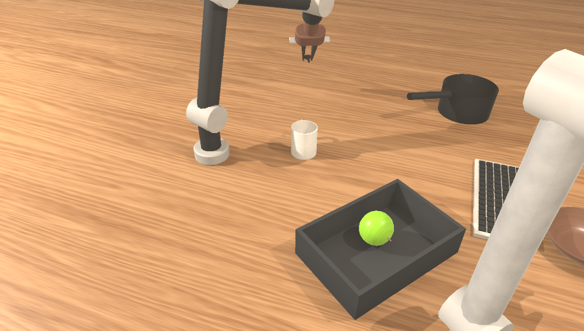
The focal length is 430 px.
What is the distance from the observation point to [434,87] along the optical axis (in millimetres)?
1577

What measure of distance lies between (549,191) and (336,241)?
0.584 meters

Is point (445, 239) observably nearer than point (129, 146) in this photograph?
Yes

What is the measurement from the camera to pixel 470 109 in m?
1.346

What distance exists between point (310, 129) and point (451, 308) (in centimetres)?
72.5

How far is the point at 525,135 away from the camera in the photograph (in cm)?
133.2

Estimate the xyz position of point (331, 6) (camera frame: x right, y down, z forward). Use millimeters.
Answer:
(106, -426, 1159)

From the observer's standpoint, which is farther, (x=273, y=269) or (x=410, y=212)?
(x=410, y=212)

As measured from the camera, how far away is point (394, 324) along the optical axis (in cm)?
81.7

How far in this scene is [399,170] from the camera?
1.189m

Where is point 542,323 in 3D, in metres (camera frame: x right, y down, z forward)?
(0.476, 0.299, 0.821)

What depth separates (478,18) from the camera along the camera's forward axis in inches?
85.35

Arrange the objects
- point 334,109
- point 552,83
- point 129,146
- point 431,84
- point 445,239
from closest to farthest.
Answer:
point 552,83 → point 445,239 → point 129,146 → point 334,109 → point 431,84

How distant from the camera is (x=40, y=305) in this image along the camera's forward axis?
843mm

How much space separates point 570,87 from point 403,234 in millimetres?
657

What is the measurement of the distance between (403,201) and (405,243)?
0.368 ft

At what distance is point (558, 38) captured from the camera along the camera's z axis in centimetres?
197.0

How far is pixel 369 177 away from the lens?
3.819 feet

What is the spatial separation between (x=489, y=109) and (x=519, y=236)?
998 millimetres

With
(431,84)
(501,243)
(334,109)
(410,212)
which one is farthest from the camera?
(431,84)

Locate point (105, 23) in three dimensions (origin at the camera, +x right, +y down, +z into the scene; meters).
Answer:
(-0.895, -0.680, 2.076)

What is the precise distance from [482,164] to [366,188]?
1.115ft

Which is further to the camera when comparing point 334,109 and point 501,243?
point 334,109
